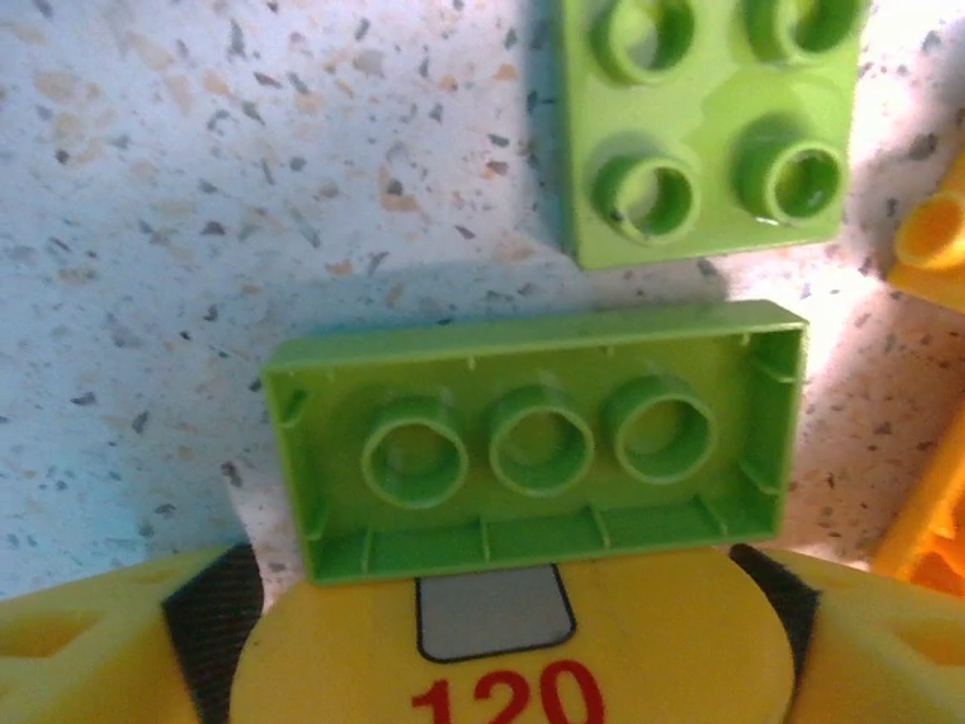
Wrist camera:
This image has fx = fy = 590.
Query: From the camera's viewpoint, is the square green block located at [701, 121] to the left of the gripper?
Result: No
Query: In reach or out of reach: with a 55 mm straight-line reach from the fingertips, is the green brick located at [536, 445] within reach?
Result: Yes
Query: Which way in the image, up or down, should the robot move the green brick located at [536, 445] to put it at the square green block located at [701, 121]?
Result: Up
